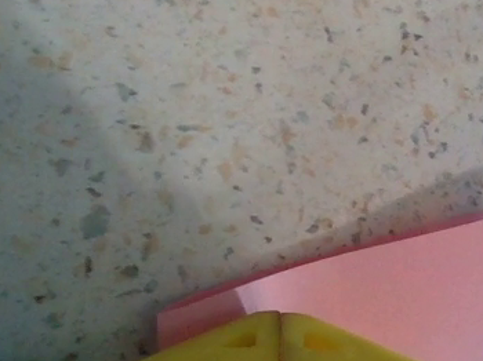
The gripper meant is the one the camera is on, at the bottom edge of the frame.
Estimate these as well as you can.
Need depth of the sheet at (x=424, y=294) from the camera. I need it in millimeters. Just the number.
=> 120
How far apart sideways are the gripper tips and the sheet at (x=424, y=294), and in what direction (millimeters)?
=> right: 32
